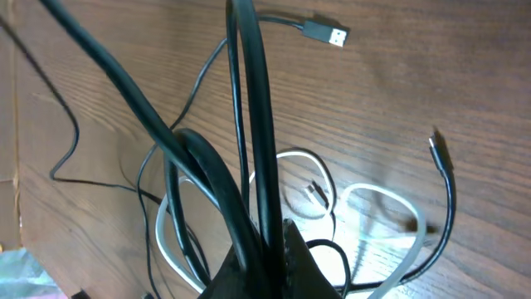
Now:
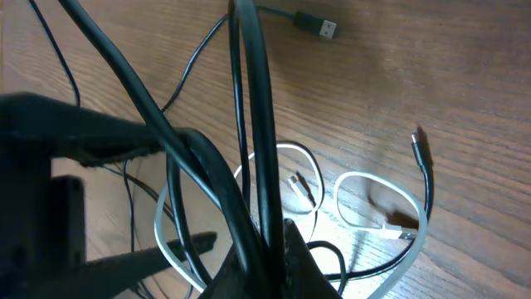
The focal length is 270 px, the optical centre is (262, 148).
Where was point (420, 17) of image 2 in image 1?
[432, 21]
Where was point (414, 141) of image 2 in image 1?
[432, 146]
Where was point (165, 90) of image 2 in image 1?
[176, 105]
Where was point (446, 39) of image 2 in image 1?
[462, 41]
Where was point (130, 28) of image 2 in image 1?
[139, 45]
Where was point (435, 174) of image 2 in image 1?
[456, 179]
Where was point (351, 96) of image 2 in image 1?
[365, 103]
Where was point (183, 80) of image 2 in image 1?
[194, 94]
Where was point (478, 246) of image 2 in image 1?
[509, 253]
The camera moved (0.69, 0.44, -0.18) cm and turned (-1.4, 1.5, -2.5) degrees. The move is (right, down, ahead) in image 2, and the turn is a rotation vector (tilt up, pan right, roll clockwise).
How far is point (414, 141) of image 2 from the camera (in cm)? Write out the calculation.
Same point in image 1: (432, 146)
Lens distortion: small
Without the rotation = (432, 146) rotated by (1.4, -1.5, 2.5) degrees = (422, 147)
Parallax in x = 422 - 414 = 8 px, too small to triangulate
Depth by eye ≈ 21.0 cm
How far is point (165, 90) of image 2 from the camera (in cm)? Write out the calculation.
Same point in image 1: (176, 105)
Lens distortion: small
Without the rotation = (176, 105) rotated by (1.4, -1.5, 2.5) degrees = (170, 94)
Parallax in x = 170 - 165 = 5 px, too small to triangulate
Depth by eye ≈ 35.9 cm
